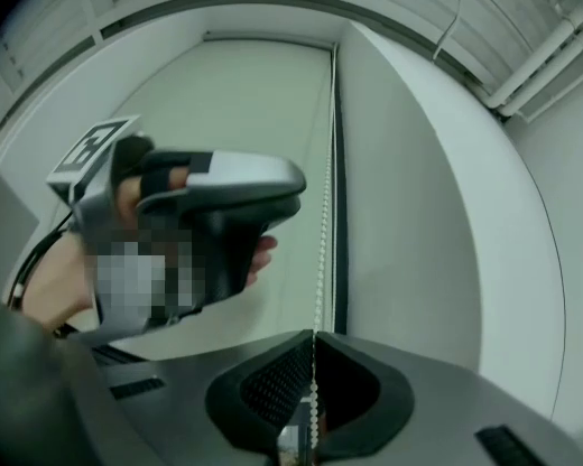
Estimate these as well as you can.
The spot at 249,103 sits 39 centimetres from the camera.
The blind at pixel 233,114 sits 37 centimetres from the camera.
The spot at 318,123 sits 40 centimetres from the camera.
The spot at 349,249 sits 30 centimetres from the camera.
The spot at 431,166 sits 13 centimetres from the camera.
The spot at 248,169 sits 10 centimetres from the camera.
